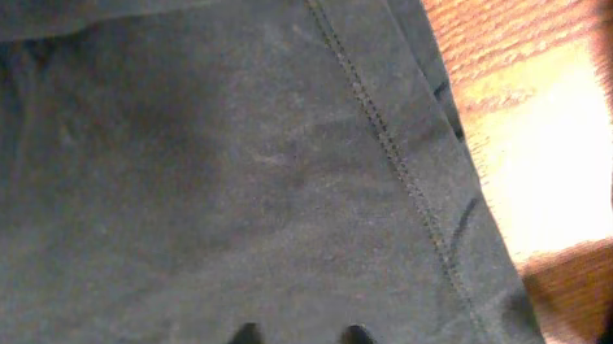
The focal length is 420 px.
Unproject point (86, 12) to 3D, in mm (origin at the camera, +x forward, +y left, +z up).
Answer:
(175, 91, 66)

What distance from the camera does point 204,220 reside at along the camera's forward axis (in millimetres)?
186

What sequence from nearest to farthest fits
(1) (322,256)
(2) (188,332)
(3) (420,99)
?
(3) (420,99) < (1) (322,256) < (2) (188,332)

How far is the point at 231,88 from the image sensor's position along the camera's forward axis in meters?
0.171

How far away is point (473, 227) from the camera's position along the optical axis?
16.4cm

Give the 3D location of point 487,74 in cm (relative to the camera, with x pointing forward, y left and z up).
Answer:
(15.2, -6.4, 3.5)

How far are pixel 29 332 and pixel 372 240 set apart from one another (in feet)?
0.631

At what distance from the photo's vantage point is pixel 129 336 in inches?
8.17

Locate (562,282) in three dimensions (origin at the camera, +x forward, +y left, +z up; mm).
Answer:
(162, -100, -43)

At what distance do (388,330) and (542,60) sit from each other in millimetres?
121

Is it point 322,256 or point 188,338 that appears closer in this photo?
point 322,256

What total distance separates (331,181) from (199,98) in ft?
0.211

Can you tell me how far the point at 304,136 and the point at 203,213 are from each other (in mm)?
57

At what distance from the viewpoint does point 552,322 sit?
16.6cm

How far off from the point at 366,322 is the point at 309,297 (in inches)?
1.06

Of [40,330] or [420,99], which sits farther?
[40,330]

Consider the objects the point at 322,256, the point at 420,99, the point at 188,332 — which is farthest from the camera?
the point at 188,332

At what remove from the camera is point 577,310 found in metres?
0.163

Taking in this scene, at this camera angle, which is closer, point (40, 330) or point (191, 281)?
point (191, 281)

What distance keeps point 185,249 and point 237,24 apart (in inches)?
3.96

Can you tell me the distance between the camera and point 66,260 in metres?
0.205

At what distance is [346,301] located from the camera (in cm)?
18.1

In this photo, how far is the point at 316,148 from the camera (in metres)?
0.169
